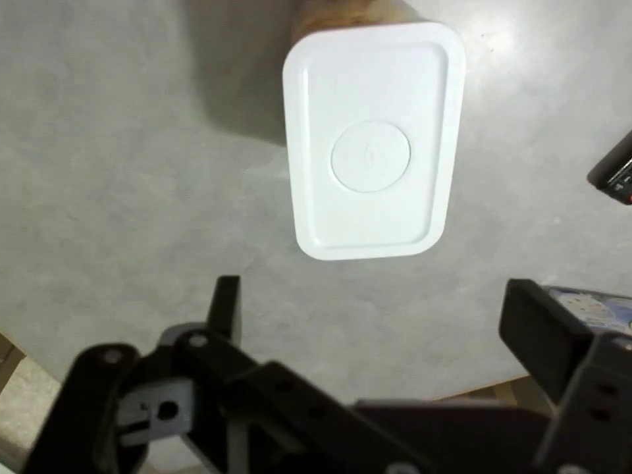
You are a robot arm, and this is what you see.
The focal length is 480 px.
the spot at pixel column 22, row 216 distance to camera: 51.5 centimetres.
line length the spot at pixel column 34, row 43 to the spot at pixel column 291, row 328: 42.5 centimetres.
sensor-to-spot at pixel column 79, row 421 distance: 8.5 centimetres.
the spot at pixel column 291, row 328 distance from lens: 63.6 centimetres.
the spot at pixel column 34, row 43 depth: 41.1 centimetres.
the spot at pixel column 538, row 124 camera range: 48.1 centimetres.
